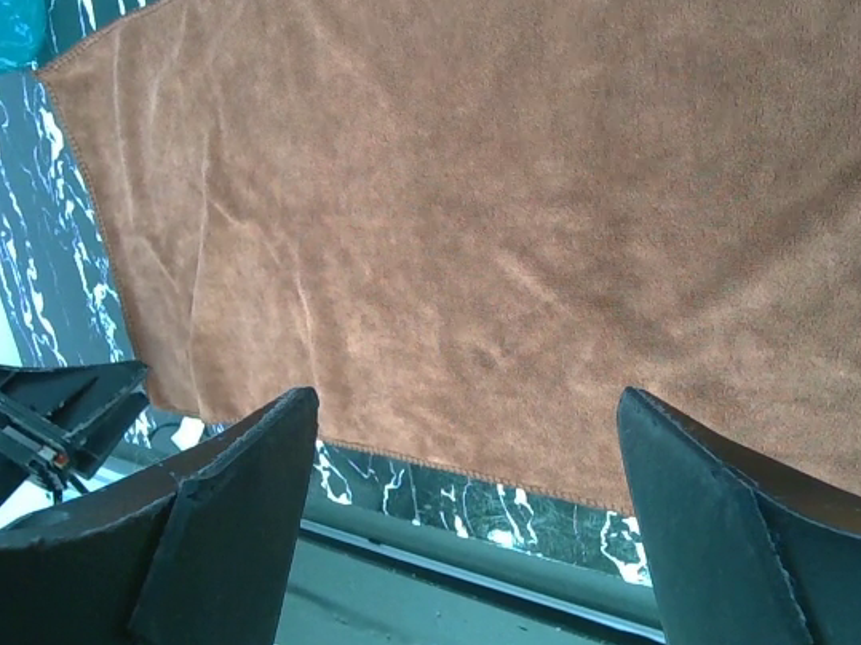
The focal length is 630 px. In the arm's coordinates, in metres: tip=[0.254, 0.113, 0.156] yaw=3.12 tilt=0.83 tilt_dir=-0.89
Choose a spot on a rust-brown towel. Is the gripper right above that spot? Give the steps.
Rust-brown towel: at (468, 184)
Spot straight below the gripper: (665, 288)
Error right in the image ≈ -0.098 m
Error up in the image ≈ 0.040 m
Image right, in the arm's axes = (cos(yaw), sin(yaw)) = (cos(3.12), sin(3.12)) = (-1.000, 0.022)
Image up, in the arm's axes = (-sin(yaw), cos(yaw)) = (-0.022, -1.000)
Move = error right × image right + error up × image up = -0.098 × (-1.000, 0.022) + 0.040 × (-0.022, -1.000) = (0.097, -0.042) m
Target = tip + move = (0.254, 0.113) + (0.097, -0.042) = (0.351, 0.071) m
Distance to move = √(0.097² + (-0.042)²) = 0.106 m
Lined up (within 0.02 m)? 0.106 ≥ 0.02, so no
